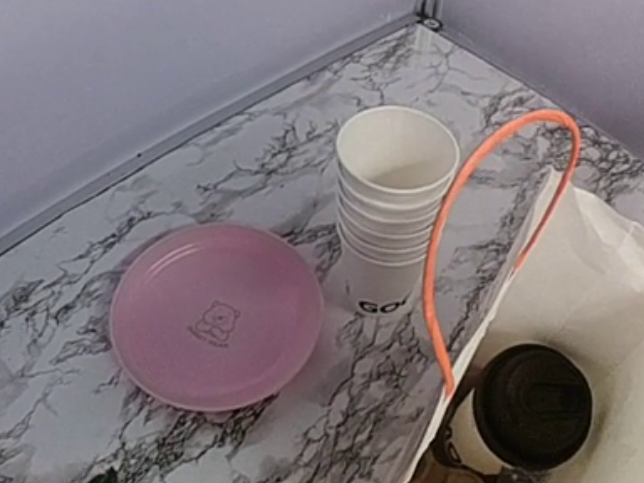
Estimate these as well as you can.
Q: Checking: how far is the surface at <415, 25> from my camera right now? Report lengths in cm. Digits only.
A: 85.1
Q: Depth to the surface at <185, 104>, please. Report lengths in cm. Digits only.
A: 68.1
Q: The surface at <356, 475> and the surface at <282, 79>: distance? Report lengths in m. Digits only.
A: 0.525
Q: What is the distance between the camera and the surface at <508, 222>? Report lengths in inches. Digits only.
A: 24.1
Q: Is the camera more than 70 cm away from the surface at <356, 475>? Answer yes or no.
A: no
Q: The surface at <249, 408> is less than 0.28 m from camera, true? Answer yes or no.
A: no
